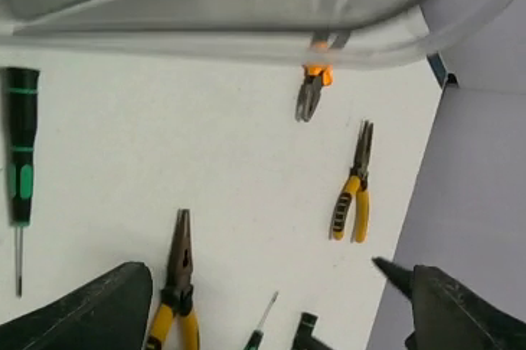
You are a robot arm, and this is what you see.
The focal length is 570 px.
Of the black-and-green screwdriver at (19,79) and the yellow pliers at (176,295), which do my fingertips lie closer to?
the black-and-green screwdriver
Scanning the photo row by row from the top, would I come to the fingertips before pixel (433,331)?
yes
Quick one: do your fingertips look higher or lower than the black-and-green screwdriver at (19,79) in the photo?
lower
